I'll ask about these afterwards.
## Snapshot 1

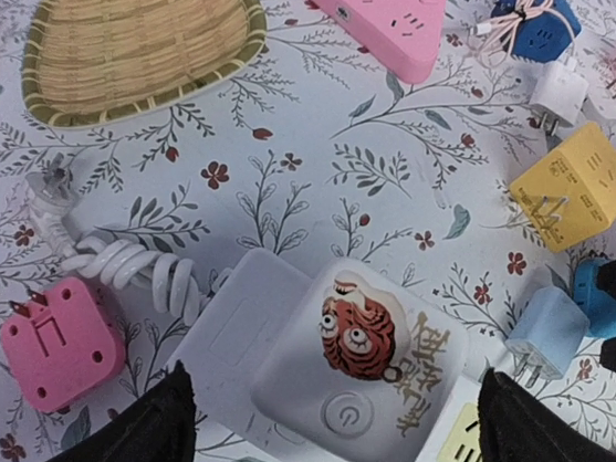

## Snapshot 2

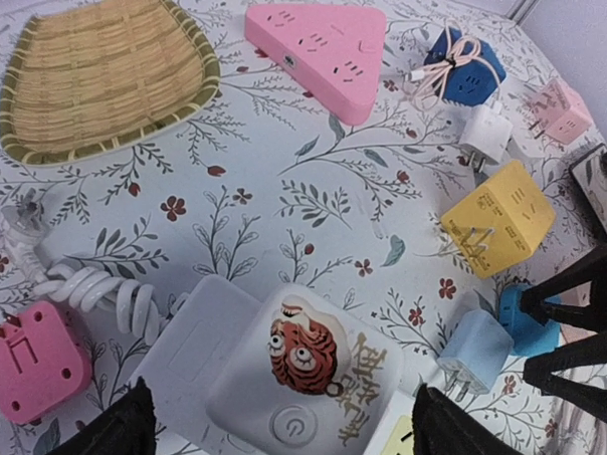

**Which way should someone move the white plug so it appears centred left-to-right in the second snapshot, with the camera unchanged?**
left

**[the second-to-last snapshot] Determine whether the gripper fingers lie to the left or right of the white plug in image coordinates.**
left

